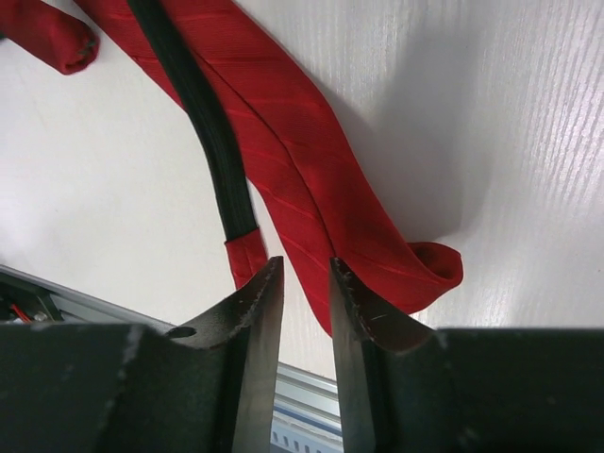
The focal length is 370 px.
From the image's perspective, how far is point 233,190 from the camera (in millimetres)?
211

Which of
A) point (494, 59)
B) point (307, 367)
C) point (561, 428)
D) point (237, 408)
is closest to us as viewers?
point (561, 428)

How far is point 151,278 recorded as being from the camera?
322mm

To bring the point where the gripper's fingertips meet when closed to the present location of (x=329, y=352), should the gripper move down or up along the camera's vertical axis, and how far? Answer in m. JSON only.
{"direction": "down", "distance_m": 0.078}

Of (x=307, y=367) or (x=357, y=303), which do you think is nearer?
(x=357, y=303)

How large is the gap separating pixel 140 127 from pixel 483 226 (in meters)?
0.214

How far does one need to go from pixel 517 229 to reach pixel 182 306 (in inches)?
10.66

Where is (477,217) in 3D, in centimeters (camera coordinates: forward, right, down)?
(17.3, 8.5, -0.5)

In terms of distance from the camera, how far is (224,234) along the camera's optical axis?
0.832 feet

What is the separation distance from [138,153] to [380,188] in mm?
168

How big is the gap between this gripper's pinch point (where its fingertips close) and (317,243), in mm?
50

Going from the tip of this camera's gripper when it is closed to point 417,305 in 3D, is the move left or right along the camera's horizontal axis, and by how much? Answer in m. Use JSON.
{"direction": "right", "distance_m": 0.061}

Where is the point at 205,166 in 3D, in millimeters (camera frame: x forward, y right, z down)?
(229, -62, -39)

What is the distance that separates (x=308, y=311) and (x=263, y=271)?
13.9 centimetres

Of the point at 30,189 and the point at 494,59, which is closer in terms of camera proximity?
the point at 494,59

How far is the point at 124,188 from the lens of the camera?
0.898 ft

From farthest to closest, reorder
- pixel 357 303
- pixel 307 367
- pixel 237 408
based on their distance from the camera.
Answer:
pixel 307 367
pixel 357 303
pixel 237 408

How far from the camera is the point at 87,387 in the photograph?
0.028 metres

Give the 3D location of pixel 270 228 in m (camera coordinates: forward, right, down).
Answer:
(0.225, -0.020, 0.001)

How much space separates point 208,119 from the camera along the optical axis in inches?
7.50

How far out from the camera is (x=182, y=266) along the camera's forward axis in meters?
0.293

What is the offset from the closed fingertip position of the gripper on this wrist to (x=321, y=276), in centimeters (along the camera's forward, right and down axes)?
(5.8, 1.2, 1.1)

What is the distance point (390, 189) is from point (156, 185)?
0.545 feet

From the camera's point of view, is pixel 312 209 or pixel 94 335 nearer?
pixel 94 335

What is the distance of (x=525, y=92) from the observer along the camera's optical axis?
0.458 ft

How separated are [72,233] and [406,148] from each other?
31.6 centimetres

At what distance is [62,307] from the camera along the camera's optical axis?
0.414 m
